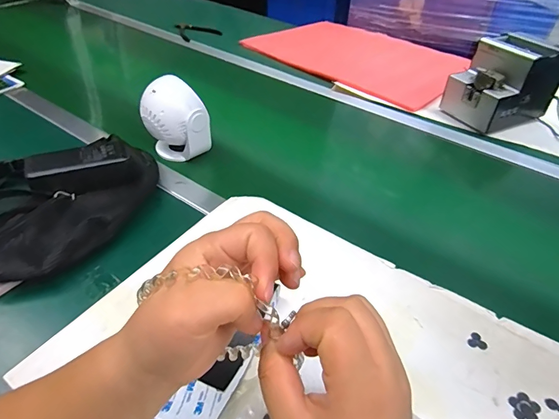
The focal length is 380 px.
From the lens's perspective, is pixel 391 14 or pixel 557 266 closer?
pixel 557 266

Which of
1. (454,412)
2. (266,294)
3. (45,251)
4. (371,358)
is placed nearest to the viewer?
(371,358)

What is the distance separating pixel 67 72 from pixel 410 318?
0.87m

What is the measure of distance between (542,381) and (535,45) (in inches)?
25.24

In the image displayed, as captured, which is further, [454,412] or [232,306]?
[454,412]

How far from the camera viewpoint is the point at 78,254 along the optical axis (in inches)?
17.81

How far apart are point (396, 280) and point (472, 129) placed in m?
0.46

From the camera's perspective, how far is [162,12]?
1.40 meters

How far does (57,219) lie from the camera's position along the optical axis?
0.49 meters

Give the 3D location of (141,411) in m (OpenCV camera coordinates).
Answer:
(-0.081, 0.118, 0.227)

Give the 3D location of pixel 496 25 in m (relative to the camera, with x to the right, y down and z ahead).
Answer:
(0.572, -0.485, 0.993)

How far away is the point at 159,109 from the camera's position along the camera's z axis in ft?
1.88

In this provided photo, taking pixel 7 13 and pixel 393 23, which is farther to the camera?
pixel 7 13

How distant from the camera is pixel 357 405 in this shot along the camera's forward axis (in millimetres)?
162

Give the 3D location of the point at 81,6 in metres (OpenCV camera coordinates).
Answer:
(-0.656, -0.673, 1.268)

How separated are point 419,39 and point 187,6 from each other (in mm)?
834

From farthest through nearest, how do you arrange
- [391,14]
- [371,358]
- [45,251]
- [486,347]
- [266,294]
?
[391,14], [45,251], [486,347], [266,294], [371,358]

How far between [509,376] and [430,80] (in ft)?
2.45

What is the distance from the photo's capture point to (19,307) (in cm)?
42.5

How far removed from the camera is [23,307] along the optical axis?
42.6cm

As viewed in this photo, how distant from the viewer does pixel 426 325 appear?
0.42m

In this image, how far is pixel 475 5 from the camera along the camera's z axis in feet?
3.27

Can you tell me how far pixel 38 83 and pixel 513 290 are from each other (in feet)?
4.18
